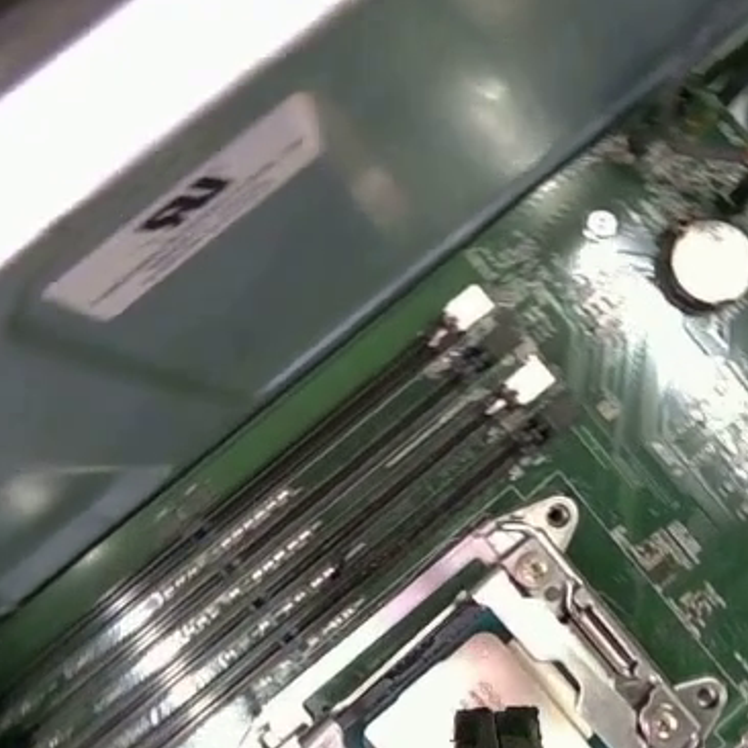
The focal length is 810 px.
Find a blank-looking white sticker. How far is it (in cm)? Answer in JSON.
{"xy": [229, 187], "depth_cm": 8.1}
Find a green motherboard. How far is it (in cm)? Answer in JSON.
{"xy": [724, 444], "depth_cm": 19.5}
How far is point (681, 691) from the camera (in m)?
0.19
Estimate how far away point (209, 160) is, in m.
0.07
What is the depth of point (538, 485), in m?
0.19
